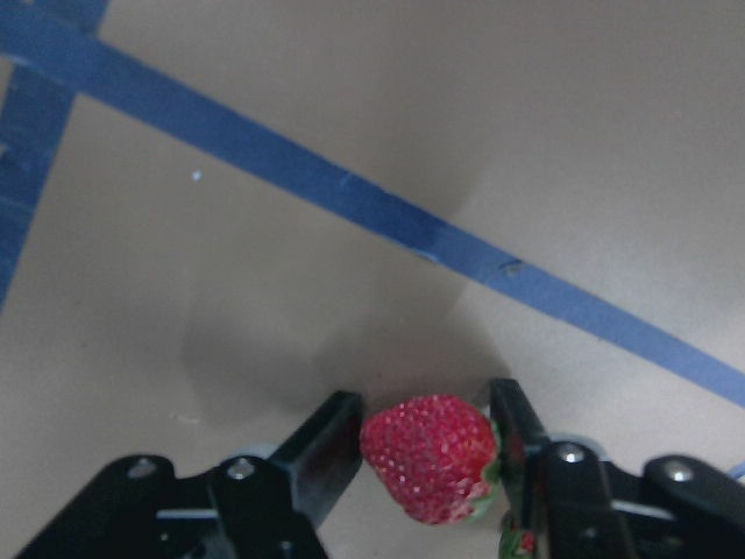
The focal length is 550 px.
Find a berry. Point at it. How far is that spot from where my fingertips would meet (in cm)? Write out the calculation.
Where the fingertips would meet: pixel (420, 410), depth ~ 15.9 cm
Berry: pixel (431, 447), depth ~ 12.9 cm
Forward = object depth - fingertip depth = 12.9 - 15.9 = -3.0 cm
Right of the fingertips ~ 0.0 cm
Down from the fingertips ~ 0.2 cm
Distance = sqrt(forward**2 + right**2 + down**2) = sqrt((-3.0)**2 + 0.0**2 + 0.2**2) = 3.0 cm
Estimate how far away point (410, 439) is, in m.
0.13
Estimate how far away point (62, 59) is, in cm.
9.0
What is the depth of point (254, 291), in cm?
12.0
